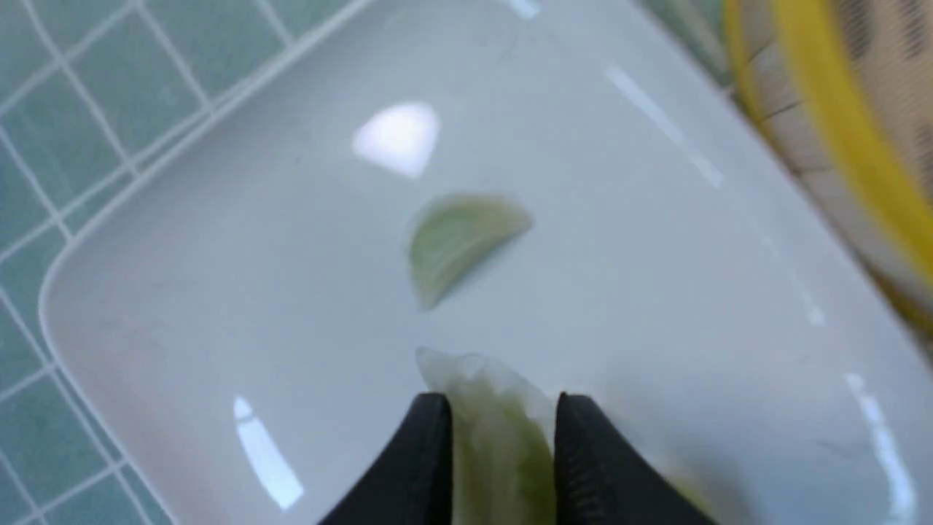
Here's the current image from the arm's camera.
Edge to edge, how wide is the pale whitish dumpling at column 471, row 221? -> around 2.4 cm
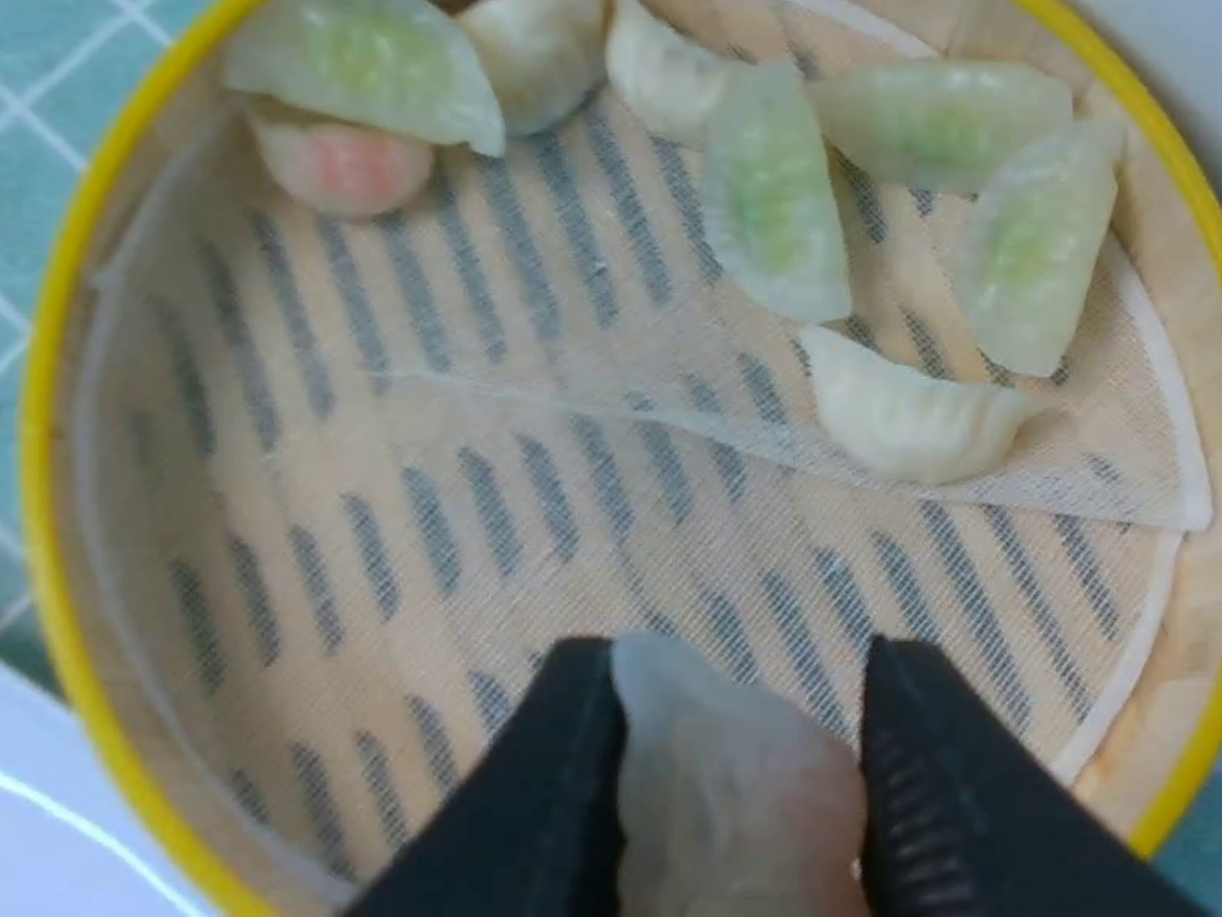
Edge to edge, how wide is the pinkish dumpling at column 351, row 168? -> around 2.0 cm
